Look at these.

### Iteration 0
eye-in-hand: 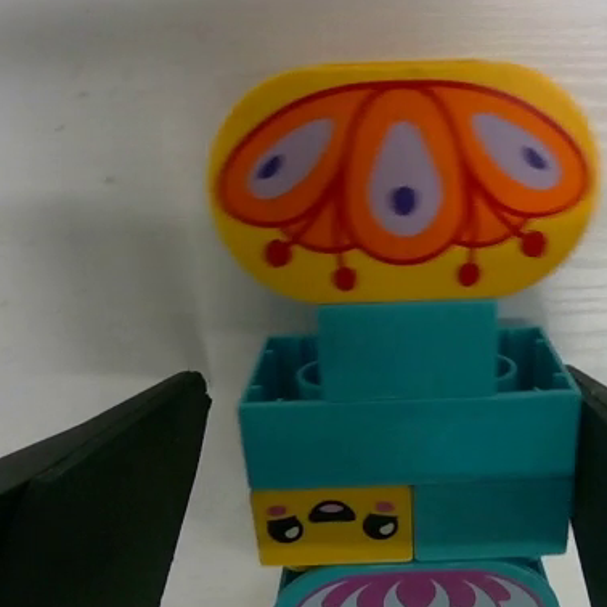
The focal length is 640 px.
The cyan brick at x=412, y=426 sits 11.8cm from the camera.

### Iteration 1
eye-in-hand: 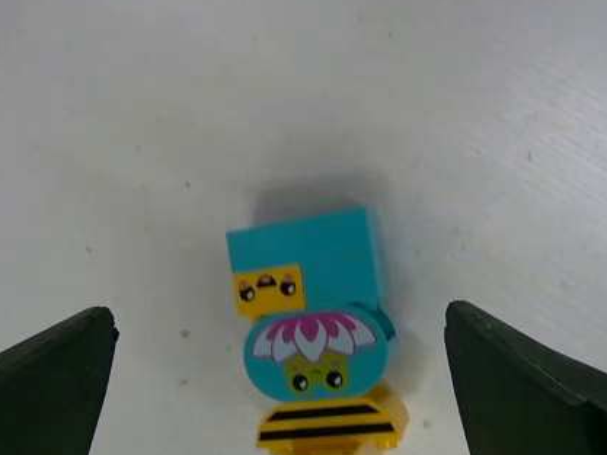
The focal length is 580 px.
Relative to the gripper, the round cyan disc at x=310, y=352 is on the right.
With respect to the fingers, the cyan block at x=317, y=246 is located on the right.

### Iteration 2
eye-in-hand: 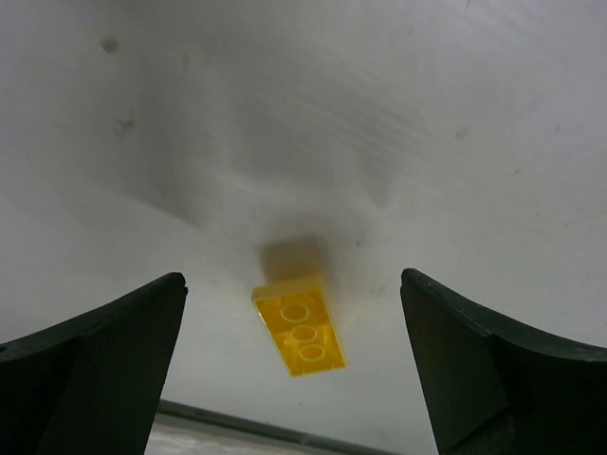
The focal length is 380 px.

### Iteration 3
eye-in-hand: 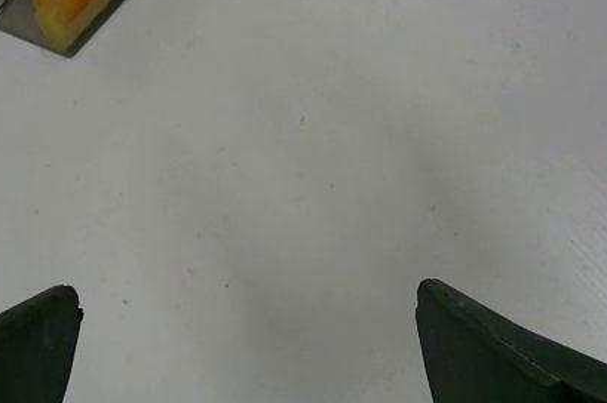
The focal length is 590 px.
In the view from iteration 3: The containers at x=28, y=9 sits 26.9cm from the gripper's fingertips.
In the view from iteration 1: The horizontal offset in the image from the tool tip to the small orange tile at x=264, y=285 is 0.9cm left.
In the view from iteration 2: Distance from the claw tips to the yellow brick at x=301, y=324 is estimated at 4.5cm.
